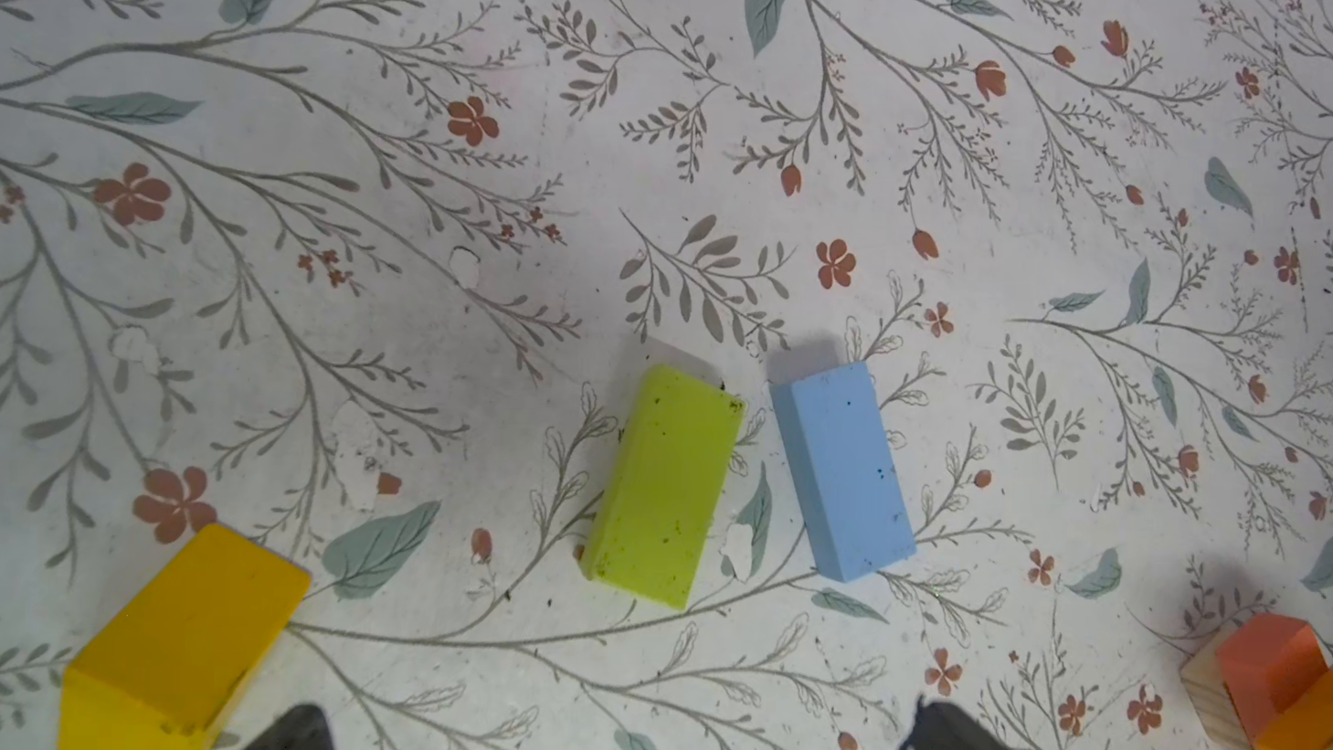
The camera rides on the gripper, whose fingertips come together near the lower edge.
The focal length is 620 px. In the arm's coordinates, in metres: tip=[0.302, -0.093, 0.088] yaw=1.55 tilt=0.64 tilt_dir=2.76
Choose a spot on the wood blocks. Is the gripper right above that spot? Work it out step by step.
Wood blocks: pixel (664, 487)
Where the gripper would land: (548, 616)
Error right in the picture: about 0.030 m
Error up in the picture: about 0.035 m
Picture right, in the arm's axes = (cos(yaw), sin(yaw)) = (cos(1.55), sin(1.55)) = (0.021, 1.000)
Picture up, in the arm's axes = (-sin(yaw), cos(yaw)) = (-1.000, 0.021)
Move = error right * picture right + error up * picture up = 0.030 * (0.021, 1.000) + 0.035 * (-1.000, 0.021) = (-0.034, 0.031) m
Goal = tip + move = (0.302, -0.093) + (-0.034, 0.031) = (0.268, -0.062) m
Distance to move = sqrt((-0.034)^2 + 0.031^2) = 0.046 m
Lined up (within 0.02 m)? 0.046 >= 0.02, so no
